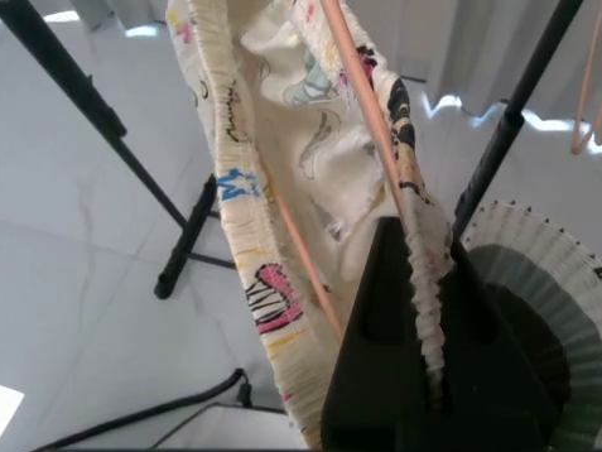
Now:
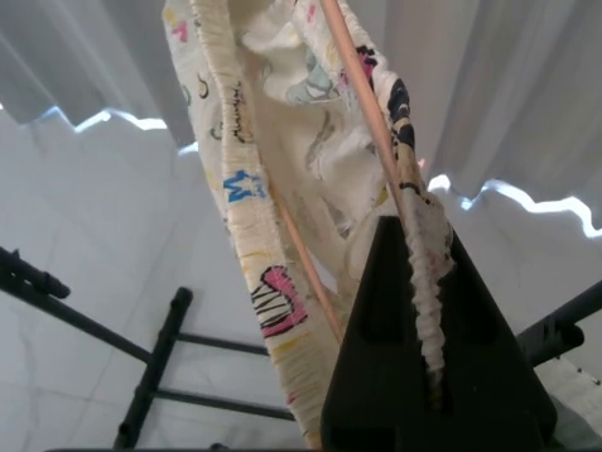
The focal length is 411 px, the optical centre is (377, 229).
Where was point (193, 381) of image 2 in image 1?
[222, 250]
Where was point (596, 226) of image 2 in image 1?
[599, 142]
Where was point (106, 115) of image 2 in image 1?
[154, 30]
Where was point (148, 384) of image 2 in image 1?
[183, 247]
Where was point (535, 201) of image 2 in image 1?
[542, 119]
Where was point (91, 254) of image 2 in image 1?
[137, 143]
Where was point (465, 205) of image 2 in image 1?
[474, 123]
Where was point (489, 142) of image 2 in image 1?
[496, 53]
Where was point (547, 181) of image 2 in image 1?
[552, 100]
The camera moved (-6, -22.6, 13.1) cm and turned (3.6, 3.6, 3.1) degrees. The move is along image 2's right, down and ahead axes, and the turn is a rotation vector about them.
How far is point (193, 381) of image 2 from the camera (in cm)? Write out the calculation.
In image 1: (222, 250)
Lens distortion: small
With the camera's turn undone = (222, 250) rotated by (-3.6, -3.6, -3.1) degrees = (193, 286)
Parallax in y = 286 - 381 = -95 px
Pixels from centre = 286 - 229 = 57 px
Depth = (focal length * move down - pixels from centre * move ahead) / parallax = (411 * (-22.6) - 57 * 13.1) / (-95) = (-9288.6 - 746.7) / (-95) = -10035.3 / (-95) = 105.6 cm
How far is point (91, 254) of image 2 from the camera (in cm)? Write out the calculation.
In image 1: (137, 143)
Lens distortion: small
With the camera's turn undone = (137, 143) rotated by (-3.6, -3.6, -3.1) degrees = (100, 181)
Parallax in y = 181 - 254 = -73 px
Pixels from centre = 181 - 229 = -48 px
Depth = (focal length * move down - pixels from centre * move ahead) / parallax = (411 * (-22.6) - (-48) * 13.1) / (-73) = (-9288.6 - (-628.8)) / (-73) = -8659.8 / (-73) = 118.6 cm
